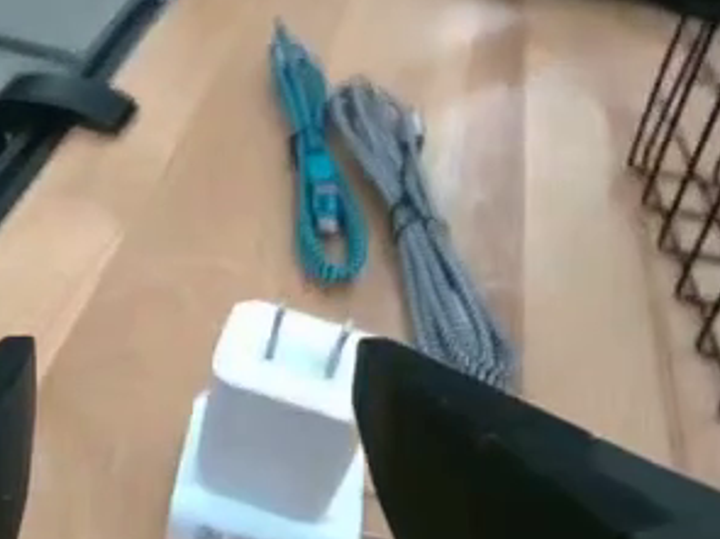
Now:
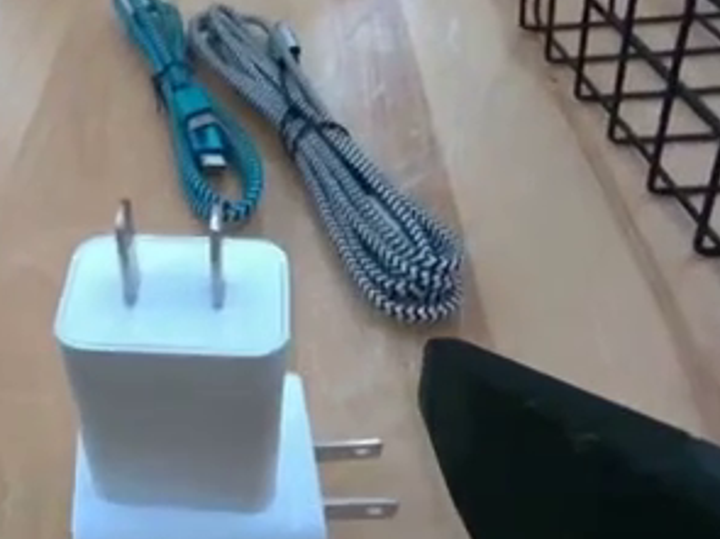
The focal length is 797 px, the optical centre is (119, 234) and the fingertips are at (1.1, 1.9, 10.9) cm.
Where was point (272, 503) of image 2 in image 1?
[324, 521]
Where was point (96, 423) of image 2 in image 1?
[214, 432]
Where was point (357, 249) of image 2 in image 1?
[431, 335]
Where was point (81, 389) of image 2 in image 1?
[213, 408]
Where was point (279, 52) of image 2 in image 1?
[405, 136]
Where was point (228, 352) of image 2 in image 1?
[330, 413]
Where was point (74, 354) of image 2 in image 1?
[220, 384]
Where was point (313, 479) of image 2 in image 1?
[358, 513]
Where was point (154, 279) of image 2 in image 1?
[290, 347]
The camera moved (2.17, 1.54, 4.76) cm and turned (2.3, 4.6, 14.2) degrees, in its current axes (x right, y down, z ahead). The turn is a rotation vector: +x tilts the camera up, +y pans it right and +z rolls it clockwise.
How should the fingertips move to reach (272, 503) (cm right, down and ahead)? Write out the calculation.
Same point in image 1: (324, 521)
Lens distortion: small
Without the rotation = (324, 521) rotated by (-2.3, -4.6, -14.2) degrees = (327, 500)
Disparity in x = 327 - 272 = 55 px
Pixels from centre = 327 - 119 = 208 px
Depth = (focal length * move right - pixels from centre * move ahead) / disparity = (797 * 2.17 - 208 * 4.76) / 55 = (1729.49 - 990.08) / 55 = 739.41 / 55 = 13.4 cm
Right of the camera = (x - centre x) * depth / focal length = (272 - 119) * 13.4 / 797 = 2.6 cm
Down from the camera = (y - centre y) * depth / focal length = (503 - 234) * 13.4 / 797 = 4.5 cm
Offset = (right, down, depth) - fingertips = (2.6, 4.5, 13.4) - (1.1, 1.9, 10.9) = (1.5, 2.6, 2.5) cm
Between the fingers? no
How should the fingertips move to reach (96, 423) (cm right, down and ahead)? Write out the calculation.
Same point in image 1: (214, 432)
Lens distortion: small
Without the rotation = (214, 432) rotated by (-2.3, -4.6, -14.2) degrees = (200, 442)
Disparity in x = 200 - 96 = 104 px
Pixels from centre = 200 - 119 = 81 px
Depth = (focal length * move right - pixels from centre * move ahead) / disparity = (797 * 2.17 - 81 * 4.76) / 104 = (1729.49 - 385.56) / 104 = 1343.93 / 104 = 12.9 cm
Right of the camera = (x - centre x) * depth / focal length = (96 - 119) * 12.9 / 797 = -0.4 cm
Down from the camera = (y - centre y) * depth / focal length = (423 - 234) * 12.9 / 797 = 3.1 cm
Offset = (right, down, depth) - fingertips = (-0.4, 3.1, 12.9) - (1.1, 1.9, 10.9) = (-1.5, 1.2, 2.0) cm
Between the fingers? no
